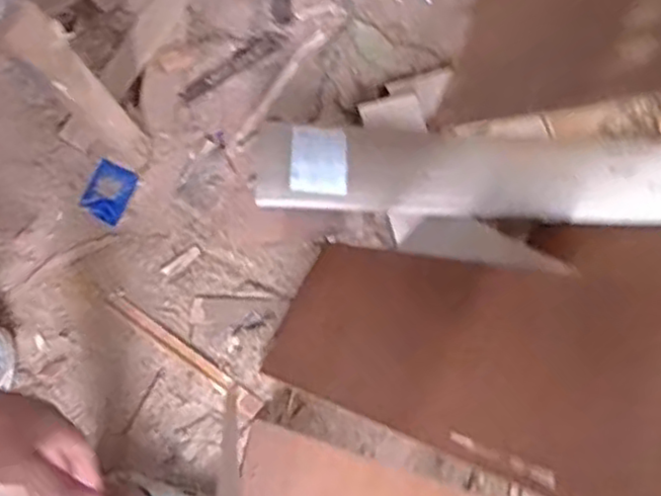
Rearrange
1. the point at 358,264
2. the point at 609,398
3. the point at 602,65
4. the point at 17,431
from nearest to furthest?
1. the point at 17,431
2. the point at 609,398
3. the point at 602,65
4. the point at 358,264

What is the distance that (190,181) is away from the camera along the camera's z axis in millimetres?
1436

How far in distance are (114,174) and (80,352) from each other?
0.359 m

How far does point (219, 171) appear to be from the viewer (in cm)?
144.3

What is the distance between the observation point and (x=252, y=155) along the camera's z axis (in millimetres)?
1451

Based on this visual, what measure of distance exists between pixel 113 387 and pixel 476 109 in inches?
34.28

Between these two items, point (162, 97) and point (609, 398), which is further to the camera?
point (162, 97)

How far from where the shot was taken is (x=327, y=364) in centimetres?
123.5

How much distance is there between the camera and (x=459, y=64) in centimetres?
147.9

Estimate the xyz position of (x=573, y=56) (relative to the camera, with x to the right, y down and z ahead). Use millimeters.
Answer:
(419, -331, 1236)

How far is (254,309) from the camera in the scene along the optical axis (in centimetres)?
139.9

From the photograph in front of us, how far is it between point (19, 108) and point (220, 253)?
51.9cm

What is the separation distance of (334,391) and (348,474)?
0.132 metres

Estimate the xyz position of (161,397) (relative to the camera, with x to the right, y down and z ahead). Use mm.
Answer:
(-326, 288, 1385)

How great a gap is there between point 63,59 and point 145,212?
0.368 meters

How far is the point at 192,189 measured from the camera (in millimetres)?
1432

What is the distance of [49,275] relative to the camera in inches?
56.63

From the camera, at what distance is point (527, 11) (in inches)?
55.47

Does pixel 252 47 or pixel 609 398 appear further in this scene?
pixel 252 47

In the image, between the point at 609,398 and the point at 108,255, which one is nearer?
the point at 609,398

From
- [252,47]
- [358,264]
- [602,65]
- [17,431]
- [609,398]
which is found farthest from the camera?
[252,47]

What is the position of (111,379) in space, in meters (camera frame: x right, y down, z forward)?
(-0.423, 0.254, 1.391)

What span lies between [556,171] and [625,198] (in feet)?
0.452
